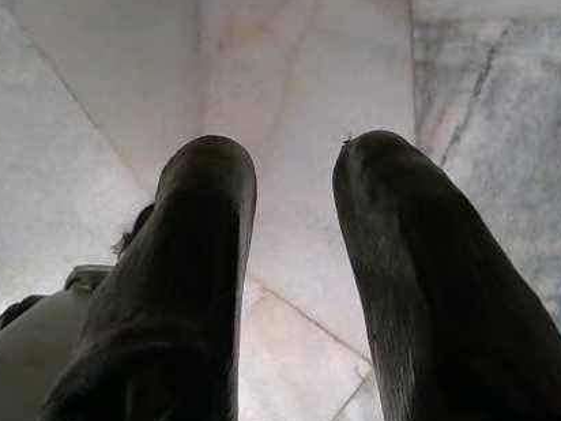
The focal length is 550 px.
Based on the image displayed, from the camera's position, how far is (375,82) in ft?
2.086

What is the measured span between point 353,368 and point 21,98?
493mm

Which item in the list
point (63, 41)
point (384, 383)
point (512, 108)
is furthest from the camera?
point (512, 108)

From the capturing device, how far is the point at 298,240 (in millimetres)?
650

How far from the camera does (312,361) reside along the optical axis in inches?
26.51

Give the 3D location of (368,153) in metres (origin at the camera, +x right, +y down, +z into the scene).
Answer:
(0.014, -0.009, 0.088)

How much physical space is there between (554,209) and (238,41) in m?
0.436

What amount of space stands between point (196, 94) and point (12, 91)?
0.197 metres

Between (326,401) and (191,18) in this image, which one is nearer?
(191,18)

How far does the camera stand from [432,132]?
652 millimetres

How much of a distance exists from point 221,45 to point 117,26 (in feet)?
0.372

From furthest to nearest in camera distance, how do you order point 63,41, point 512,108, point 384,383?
point 512,108 → point 63,41 → point 384,383

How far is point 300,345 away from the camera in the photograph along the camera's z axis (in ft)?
2.197

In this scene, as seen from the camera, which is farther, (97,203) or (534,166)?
(534,166)

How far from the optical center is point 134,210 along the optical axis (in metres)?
0.614

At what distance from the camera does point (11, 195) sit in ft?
1.982

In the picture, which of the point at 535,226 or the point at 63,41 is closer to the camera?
the point at 63,41

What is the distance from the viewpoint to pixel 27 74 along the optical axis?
602 millimetres

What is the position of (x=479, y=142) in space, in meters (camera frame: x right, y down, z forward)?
(0.244, -0.084, 0.677)

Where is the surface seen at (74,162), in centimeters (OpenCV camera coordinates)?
(-22.6, -5.2, 60.8)

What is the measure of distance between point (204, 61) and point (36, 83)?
0.183 meters

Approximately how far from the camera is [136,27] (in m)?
0.610

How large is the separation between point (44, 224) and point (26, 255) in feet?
0.129
